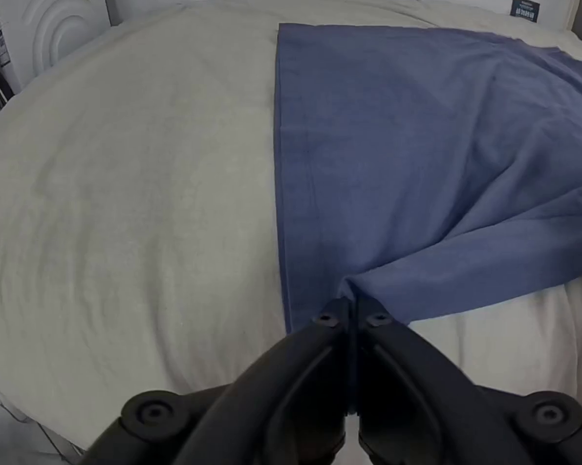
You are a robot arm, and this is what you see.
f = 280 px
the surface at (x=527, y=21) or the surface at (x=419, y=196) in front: the surface at (x=419, y=196)
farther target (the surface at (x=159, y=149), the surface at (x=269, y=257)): the surface at (x=159, y=149)
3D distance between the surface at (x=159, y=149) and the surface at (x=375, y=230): 18.1 cm
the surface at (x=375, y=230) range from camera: 14.9 cm
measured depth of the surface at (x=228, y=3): 62.6 cm
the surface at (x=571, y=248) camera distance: 11.1 cm
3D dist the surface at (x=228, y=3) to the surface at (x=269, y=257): 84.8 cm
